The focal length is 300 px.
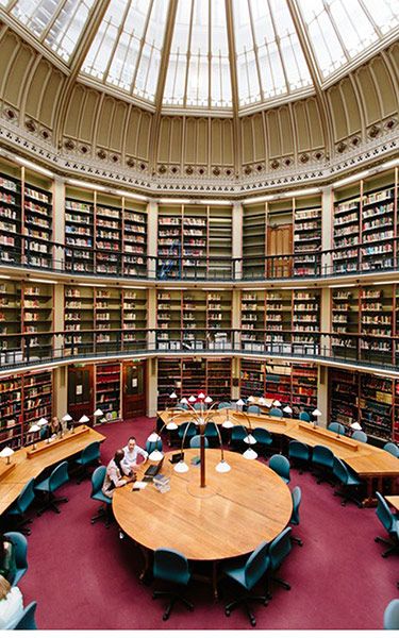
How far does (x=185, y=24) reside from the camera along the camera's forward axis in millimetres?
8078

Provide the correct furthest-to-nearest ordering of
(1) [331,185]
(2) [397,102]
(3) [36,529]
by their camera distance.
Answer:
1. (1) [331,185]
2. (2) [397,102]
3. (3) [36,529]

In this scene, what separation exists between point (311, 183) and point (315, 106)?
2181 mm

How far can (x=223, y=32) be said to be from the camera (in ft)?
27.2

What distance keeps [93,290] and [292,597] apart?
27.2ft

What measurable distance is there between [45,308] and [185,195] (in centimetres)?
565

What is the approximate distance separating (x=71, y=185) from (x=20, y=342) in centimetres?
471

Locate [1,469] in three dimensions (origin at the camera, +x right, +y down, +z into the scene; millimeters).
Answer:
(-3304, 2514, 5027)

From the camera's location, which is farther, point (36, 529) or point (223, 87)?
point (223, 87)

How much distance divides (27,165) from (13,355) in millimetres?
4763

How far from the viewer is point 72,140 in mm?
8695

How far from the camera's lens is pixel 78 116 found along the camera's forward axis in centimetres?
869

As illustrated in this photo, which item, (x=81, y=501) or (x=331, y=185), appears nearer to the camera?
(x=81, y=501)

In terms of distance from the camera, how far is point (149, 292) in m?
9.84

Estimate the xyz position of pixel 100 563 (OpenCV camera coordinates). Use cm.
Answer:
(-130, 321, 395)

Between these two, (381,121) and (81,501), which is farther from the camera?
(381,121)

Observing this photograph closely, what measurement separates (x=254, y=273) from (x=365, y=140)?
4.59 m

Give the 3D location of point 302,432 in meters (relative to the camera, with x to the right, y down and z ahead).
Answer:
(2.28, 2.50, 6.66)

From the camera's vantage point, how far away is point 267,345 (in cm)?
935

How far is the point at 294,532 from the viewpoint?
14.9ft

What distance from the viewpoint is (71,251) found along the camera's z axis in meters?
8.52

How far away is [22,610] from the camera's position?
2801mm

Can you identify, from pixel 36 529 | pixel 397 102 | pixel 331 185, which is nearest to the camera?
pixel 36 529
